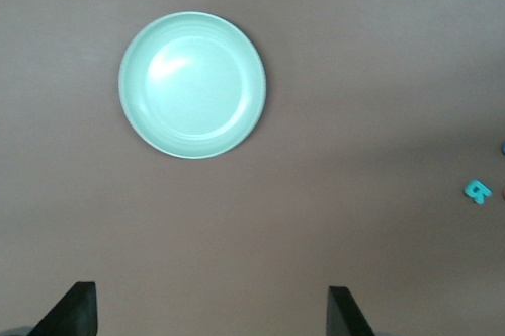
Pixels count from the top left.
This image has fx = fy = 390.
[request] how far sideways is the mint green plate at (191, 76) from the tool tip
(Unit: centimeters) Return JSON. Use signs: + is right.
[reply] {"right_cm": -5.4}
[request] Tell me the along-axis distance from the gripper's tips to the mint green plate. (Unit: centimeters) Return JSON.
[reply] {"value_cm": 40.4}
